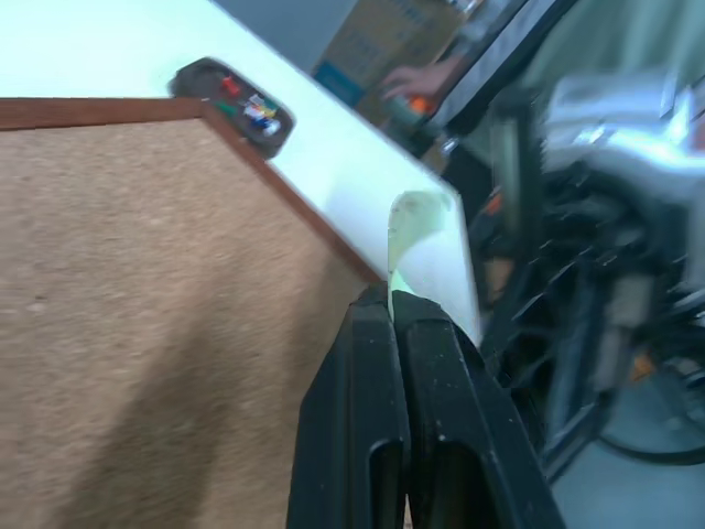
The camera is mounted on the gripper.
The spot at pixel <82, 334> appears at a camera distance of 0.142 m.
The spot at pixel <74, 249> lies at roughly 0.161 m from the camera.
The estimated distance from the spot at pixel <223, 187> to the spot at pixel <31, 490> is 0.171 m.
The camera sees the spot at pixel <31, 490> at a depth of 0.109 m.
